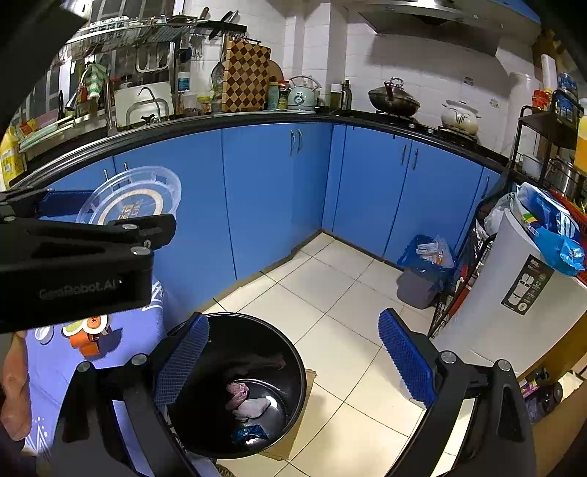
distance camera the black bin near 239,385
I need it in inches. Approximately 16.8 in.
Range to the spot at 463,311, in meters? Approximately 0.488 m.
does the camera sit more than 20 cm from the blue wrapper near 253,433 Yes.
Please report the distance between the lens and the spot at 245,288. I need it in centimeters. Approximately 110.5 cm.
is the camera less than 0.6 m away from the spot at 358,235 No.
